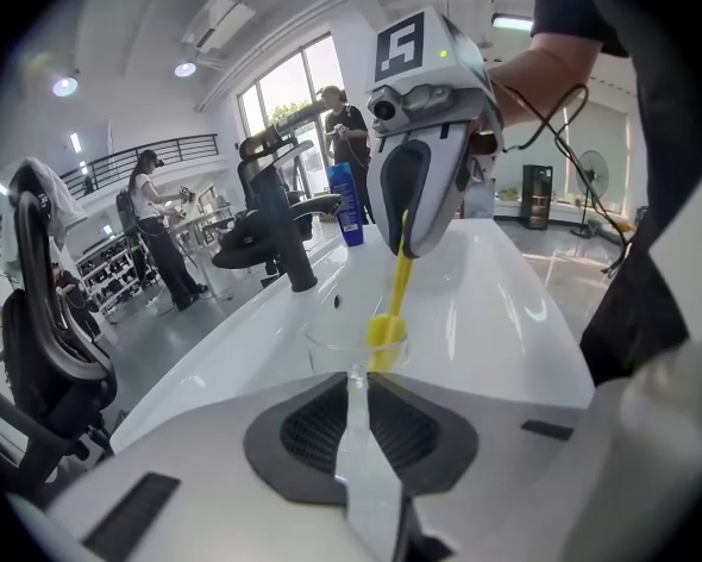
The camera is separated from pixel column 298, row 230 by 0.252 m.
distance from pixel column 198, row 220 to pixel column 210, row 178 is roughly 4.844 m
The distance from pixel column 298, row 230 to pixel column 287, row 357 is 0.173 m.
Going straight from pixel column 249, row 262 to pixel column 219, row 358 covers 0.793 m.
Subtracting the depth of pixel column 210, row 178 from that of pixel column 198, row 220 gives -2.886 m.
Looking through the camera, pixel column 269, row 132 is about 0.957 m away.
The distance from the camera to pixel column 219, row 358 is 0.177 m.
